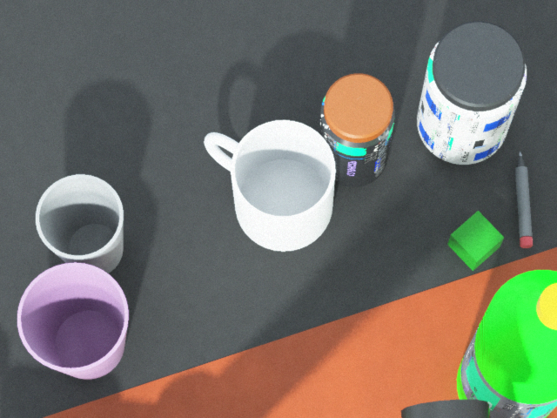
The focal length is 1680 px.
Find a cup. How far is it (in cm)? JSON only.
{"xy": [74, 320], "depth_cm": 147.9}
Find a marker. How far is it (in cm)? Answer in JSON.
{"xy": [523, 204], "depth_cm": 149.7}
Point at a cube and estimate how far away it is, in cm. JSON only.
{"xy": [475, 240], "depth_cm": 146.5}
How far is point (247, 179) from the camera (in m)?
1.513
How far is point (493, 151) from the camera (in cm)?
150.2
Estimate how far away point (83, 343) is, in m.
1.473
